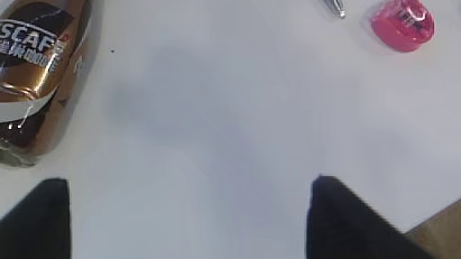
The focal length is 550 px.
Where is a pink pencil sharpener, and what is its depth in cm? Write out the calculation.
Position in the image: (402, 22)
Edges: (385, 4), (421, 44)
Size in the image = √((421 - 385)² + (44 - 4)²) = 54 px
Physical size ≈ 4.0 cm
Distance = focal length × physical size / size in the image = 550 × 4.0 / 54 = 40.7 cm
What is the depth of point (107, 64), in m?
0.373
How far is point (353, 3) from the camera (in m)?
0.423
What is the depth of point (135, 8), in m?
0.392
